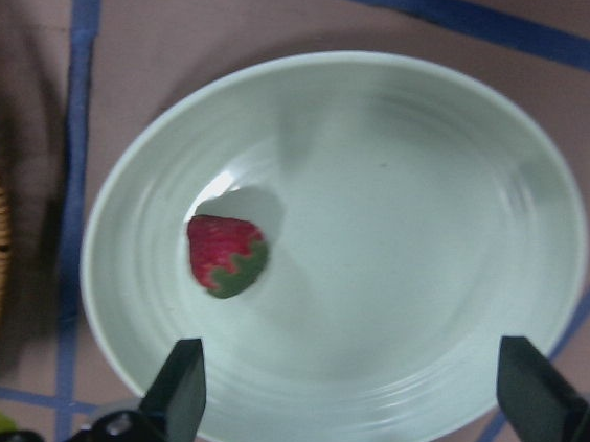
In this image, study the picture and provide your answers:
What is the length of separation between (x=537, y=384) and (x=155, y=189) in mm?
138

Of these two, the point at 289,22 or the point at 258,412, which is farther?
the point at 258,412

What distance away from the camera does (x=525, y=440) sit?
122mm

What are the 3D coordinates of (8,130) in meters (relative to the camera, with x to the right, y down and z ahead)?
(-0.110, -0.035, 0.192)

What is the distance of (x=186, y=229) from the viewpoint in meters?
0.198

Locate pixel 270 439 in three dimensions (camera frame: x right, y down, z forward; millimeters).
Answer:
(-12, 109, 242)

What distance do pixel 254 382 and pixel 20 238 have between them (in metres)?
0.125

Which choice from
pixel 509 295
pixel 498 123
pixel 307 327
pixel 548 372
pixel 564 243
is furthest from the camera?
pixel 307 327

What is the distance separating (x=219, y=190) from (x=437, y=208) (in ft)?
0.282

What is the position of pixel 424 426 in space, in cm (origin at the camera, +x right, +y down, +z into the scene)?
(6.3, 10.0, 23.4)

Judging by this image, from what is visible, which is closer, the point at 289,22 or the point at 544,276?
the point at 289,22

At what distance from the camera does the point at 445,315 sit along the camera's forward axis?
21.8cm

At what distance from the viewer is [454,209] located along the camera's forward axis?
19.1 cm

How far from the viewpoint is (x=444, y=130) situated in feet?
0.555

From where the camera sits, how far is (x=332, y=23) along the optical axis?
0.546 feet

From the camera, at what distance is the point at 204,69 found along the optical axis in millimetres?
176

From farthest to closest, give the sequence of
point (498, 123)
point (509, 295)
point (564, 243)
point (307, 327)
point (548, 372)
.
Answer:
point (307, 327) → point (509, 295) → point (564, 243) → point (498, 123) → point (548, 372)

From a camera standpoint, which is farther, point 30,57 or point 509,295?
point 509,295

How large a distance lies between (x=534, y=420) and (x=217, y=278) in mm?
112

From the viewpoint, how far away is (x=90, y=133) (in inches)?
7.51

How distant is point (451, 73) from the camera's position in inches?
5.82

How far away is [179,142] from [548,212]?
0.136 metres
